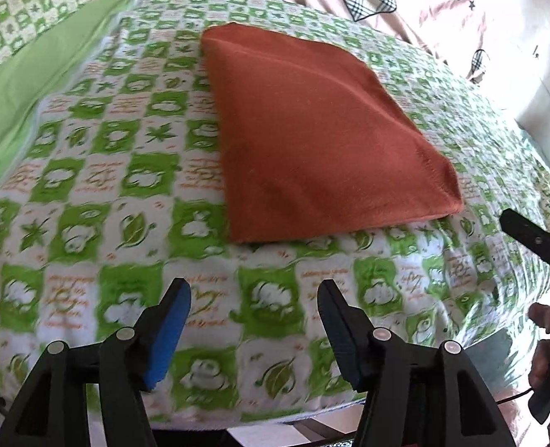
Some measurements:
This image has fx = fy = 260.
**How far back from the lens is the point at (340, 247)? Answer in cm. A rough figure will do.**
Approximately 18 cm.

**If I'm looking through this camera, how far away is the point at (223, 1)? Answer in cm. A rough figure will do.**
Close to 38 cm.

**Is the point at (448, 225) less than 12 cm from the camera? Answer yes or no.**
no

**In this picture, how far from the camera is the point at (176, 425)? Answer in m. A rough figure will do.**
0.11 m or so.

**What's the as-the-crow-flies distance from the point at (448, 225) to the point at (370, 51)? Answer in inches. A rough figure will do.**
Roughly 17 in in a straight line.

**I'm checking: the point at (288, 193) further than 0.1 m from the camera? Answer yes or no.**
yes

